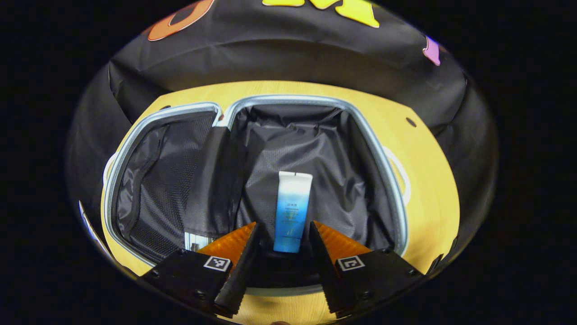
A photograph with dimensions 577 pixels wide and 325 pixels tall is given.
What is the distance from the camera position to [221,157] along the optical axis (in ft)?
0.501

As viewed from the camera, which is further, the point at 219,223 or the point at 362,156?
the point at 362,156

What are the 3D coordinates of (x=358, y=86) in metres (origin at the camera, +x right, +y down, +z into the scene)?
(0.242, -0.302, 0.378)

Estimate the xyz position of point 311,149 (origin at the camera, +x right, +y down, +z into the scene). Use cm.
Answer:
(4.1, -2.8, 24.0)

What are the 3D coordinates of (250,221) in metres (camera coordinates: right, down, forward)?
(-0.047, 0.083, 0.163)

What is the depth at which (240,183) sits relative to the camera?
0.182m

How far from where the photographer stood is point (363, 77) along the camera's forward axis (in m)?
0.340

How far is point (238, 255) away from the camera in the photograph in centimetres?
7.5

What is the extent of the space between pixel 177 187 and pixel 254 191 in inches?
4.26

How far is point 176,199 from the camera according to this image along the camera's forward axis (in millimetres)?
136

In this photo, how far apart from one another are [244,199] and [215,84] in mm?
425

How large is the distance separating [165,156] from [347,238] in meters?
0.270

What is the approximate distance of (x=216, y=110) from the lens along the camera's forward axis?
20.5cm

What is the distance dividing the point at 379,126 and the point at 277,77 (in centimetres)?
33.4

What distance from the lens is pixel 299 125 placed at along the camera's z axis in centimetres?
26.8

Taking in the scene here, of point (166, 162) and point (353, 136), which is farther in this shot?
point (353, 136)

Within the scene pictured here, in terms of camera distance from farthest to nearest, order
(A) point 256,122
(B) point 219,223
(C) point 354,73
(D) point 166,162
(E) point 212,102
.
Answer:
(C) point 354,73 → (A) point 256,122 → (E) point 212,102 → (D) point 166,162 → (B) point 219,223

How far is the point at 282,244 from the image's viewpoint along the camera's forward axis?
0.140 meters

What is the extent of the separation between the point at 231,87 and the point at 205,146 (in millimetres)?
312

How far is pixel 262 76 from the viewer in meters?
0.352

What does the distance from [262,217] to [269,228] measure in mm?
18

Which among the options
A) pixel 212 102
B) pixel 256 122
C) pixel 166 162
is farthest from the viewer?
pixel 256 122
